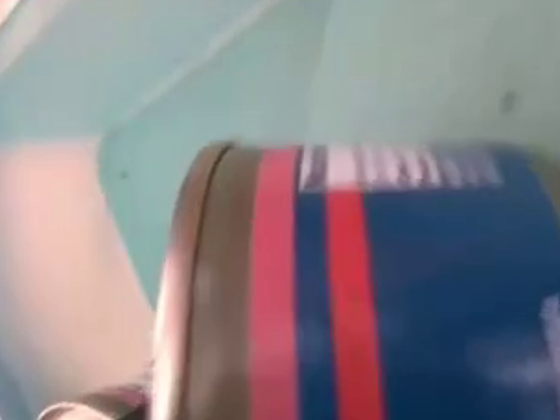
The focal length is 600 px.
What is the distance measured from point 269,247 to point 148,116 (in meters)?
0.173

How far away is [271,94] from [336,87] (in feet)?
0.079

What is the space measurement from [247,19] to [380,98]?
5.2 centimetres

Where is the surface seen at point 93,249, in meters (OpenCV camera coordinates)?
(-0.080, 0.017, 0.264)

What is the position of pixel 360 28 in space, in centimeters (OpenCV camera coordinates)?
(2.2, -4.9, 16.3)

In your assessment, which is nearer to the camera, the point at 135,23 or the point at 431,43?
the point at 431,43

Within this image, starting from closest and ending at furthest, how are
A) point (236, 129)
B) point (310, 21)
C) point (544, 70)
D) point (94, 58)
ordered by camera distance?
point (544, 70) → point (310, 21) → point (236, 129) → point (94, 58)

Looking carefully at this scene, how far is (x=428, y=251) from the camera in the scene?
6.4 cm

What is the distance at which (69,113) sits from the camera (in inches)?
10.02

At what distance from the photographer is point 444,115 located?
15.3 centimetres

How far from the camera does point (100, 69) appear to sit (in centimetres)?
23.7

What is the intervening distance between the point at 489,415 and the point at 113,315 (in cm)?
22.6

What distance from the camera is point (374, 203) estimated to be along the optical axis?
70mm

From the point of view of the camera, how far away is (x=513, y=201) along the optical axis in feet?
0.228

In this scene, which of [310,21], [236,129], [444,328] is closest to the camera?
[444,328]

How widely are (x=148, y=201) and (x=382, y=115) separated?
11.0 centimetres

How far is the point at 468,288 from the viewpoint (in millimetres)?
61

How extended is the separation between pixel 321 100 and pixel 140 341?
0.446 ft

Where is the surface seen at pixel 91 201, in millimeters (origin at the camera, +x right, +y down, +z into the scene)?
(-80, -3, 260)

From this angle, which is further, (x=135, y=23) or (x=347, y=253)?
(x=135, y=23)

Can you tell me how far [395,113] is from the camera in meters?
0.162

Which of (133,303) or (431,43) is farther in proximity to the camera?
(133,303)

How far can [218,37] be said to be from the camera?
0.197 m
